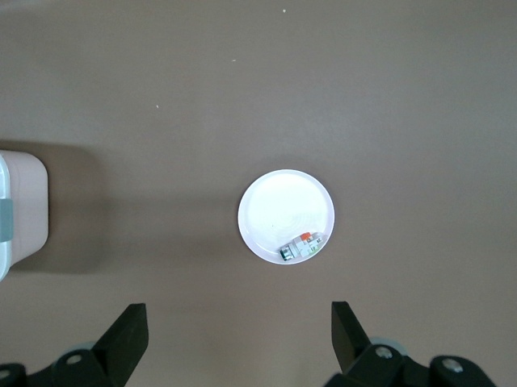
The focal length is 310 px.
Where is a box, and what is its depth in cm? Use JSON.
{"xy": [20, 210], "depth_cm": 50.3}
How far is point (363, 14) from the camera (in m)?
0.570
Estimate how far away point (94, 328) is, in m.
0.636
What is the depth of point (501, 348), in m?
0.647
